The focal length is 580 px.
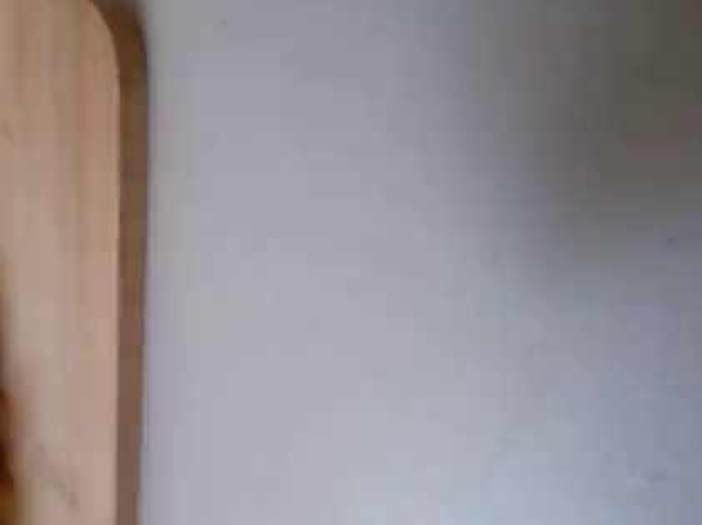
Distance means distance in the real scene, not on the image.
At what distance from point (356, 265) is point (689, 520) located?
0.077 meters

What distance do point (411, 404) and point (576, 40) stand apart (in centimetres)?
7.4

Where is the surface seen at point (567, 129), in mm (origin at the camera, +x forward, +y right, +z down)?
(109, 35, -21)

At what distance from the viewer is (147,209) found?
0.496ft

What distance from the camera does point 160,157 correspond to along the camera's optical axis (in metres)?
0.145

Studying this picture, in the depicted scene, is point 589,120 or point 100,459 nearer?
point 589,120

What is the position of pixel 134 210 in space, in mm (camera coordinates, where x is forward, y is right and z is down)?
(149, -57, -14)

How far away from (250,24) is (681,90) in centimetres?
7.9

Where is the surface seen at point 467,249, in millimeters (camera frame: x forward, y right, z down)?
(119, 22, -2)

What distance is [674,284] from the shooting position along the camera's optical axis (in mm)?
107

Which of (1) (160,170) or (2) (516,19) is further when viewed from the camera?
(1) (160,170)

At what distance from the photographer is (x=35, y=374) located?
0.587 ft

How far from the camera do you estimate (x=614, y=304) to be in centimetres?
11.1

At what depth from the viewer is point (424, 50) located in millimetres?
115

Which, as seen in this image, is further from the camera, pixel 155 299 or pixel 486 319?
pixel 155 299

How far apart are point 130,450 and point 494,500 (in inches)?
4.38

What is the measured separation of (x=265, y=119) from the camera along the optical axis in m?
0.131

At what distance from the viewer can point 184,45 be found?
0.135m

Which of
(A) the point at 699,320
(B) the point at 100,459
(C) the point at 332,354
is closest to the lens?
(A) the point at 699,320

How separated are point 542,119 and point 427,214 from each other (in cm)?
2.5

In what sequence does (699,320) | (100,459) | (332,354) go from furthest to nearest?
(100,459), (332,354), (699,320)

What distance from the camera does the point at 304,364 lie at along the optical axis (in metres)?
0.141
